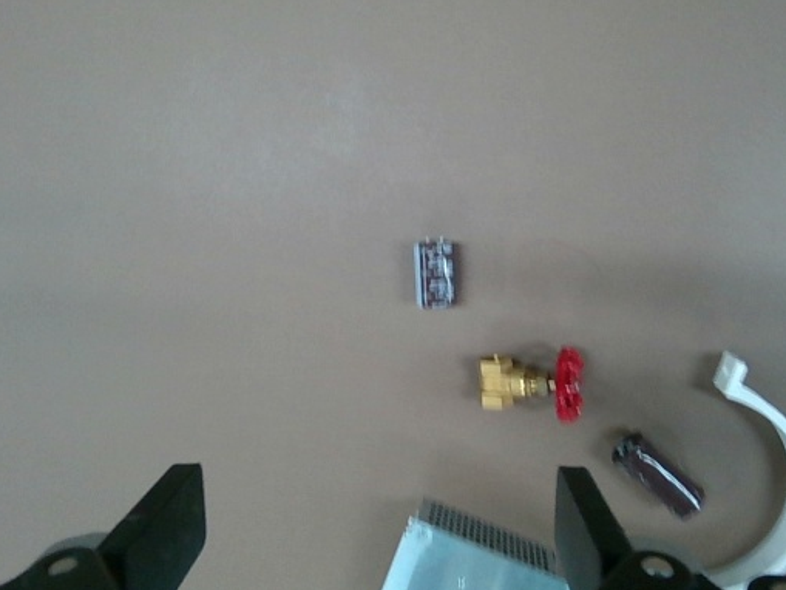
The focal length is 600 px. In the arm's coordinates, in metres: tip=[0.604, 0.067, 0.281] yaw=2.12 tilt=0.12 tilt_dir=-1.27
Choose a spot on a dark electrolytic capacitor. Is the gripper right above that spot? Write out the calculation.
Dark electrolytic capacitor: at (636, 454)
Spot straight below the gripper: (450, 331)
Gap right in the image ≈ 0.134 m
Gap up in the image ≈ -0.086 m
Image right, in the arm's axes = (cos(yaw), sin(yaw)) = (cos(2.12), sin(2.12)) = (-0.522, 0.853)
Image up, in the arm's axes = (-sin(yaw), cos(yaw)) = (-0.853, -0.522)
Move = gap right × image right + gap up × image up = 0.134 × (-0.522, 0.853) + (-0.086) × (-0.853, -0.522) = (0.003, 0.159) m
Target = tip + move = (0.604, 0.067) + (0.003, 0.159) = (0.607, 0.226) m
Distance to move = √(0.003² + 0.159²) = 0.159 m
Lined up (within 0.02 m)? 0.159 ≥ 0.02, so no
